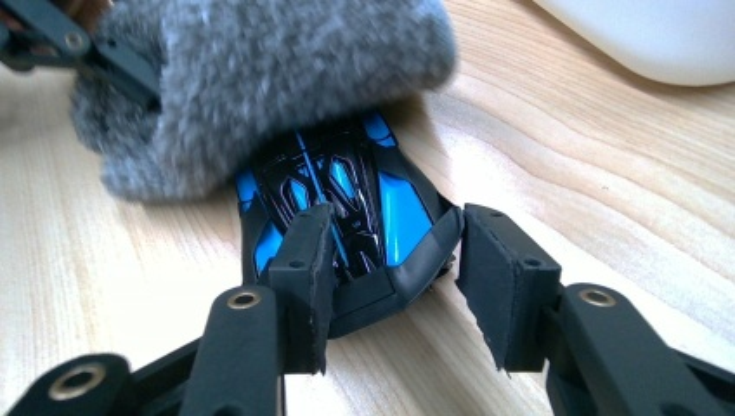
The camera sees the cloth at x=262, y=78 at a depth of 12.7 cm.
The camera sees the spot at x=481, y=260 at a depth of 8.3 cm.
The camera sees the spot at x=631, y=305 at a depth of 6.1 cm.
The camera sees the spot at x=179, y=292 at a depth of 15.0 cm.
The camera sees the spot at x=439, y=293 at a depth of 12.7 cm.
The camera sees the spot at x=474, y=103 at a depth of 17.0 cm.
